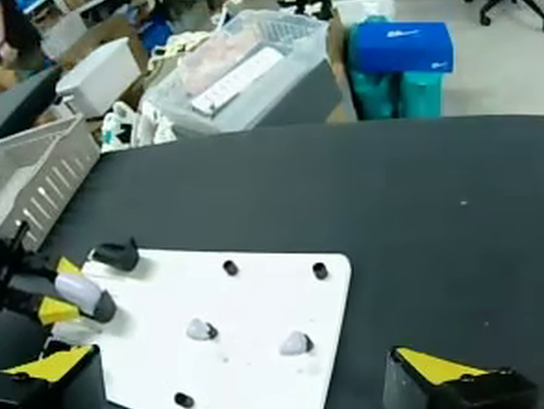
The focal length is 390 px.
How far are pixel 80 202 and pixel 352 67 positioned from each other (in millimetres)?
1036

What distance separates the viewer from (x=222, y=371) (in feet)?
0.896

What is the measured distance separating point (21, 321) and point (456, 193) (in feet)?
1.651

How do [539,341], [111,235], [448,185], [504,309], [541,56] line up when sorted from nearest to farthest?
[539,341] → [504,309] → [448,185] → [111,235] → [541,56]

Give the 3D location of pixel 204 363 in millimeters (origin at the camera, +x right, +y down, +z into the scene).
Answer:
(-51, 124, 282)

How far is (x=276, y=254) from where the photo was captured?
0.330 metres

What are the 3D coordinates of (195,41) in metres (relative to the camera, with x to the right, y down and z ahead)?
(-0.268, -0.585, 1.293)

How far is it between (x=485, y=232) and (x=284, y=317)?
17.4cm

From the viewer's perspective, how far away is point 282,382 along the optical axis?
0.252 m

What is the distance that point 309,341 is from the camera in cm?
26.4

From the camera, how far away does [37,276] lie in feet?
1.107

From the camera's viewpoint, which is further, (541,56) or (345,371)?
(541,56)

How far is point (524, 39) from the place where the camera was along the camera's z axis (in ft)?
5.378

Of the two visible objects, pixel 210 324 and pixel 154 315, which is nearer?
pixel 210 324

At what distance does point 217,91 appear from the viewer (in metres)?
0.826

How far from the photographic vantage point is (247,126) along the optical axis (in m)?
0.728

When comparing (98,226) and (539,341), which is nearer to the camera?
(539,341)

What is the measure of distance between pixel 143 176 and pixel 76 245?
0.129 metres

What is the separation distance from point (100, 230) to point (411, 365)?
1.478 ft

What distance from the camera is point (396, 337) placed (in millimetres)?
253

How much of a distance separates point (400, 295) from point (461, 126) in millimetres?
199

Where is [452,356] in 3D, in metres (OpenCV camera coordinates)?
(0.123, 0.101, 0.229)

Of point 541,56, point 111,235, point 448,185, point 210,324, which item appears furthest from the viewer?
point 541,56
